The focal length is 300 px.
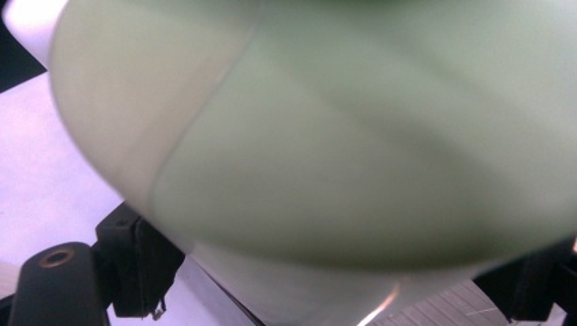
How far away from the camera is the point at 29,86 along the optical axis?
34.1 cm

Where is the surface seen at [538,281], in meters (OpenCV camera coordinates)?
(0.055, 0.026, 0.064)

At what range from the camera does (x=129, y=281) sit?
6.7 cm

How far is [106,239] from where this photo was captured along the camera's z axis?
0.065 meters

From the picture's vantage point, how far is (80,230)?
250 mm

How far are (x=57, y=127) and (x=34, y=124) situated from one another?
0.084 feet

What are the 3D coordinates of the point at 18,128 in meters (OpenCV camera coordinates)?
(-0.282, -0.036, 0.307)

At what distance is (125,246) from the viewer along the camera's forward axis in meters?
0.065

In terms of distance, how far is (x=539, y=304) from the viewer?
0.212 feet

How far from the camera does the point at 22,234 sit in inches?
9.71

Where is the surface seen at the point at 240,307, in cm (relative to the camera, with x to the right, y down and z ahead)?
(-3.6, 10.9, 22.1)

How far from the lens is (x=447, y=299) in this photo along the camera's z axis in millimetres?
227

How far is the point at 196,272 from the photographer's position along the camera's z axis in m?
0.234

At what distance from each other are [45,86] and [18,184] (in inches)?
5.24

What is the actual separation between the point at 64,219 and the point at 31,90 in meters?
0.185
